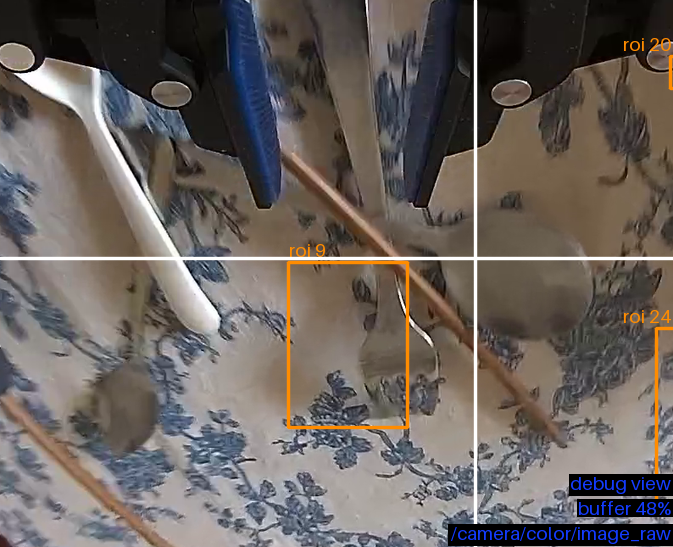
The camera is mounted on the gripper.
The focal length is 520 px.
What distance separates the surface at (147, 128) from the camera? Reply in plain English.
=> 158 mm.
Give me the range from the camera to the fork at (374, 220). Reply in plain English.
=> 168 mm from the camera.
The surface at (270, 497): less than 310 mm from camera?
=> Yes.
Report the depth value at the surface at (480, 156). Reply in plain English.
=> 155 mm, roughly.
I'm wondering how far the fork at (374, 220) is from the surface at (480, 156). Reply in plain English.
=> Roughly 40 mm in a straight line.
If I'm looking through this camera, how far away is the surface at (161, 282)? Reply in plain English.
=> Estimated at 177 mm.
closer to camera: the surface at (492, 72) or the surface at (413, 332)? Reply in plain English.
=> The surface at (492, 72), I think.
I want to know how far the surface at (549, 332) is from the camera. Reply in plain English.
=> Depth: 173 mm.
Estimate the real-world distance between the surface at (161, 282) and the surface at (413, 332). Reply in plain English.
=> 89 mm
